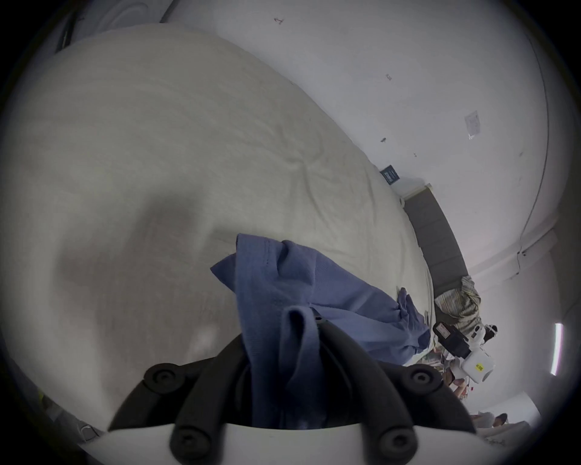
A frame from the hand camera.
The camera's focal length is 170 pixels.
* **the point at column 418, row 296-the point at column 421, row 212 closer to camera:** The point at column 418, row 296
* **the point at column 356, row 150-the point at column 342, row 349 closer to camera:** The point at column 342, row 349
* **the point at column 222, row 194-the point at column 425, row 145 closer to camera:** The point at column 222, row 194
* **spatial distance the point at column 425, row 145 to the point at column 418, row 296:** 1065 mm
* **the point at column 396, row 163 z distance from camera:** 1083 mm
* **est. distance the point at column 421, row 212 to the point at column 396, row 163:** 432 mm
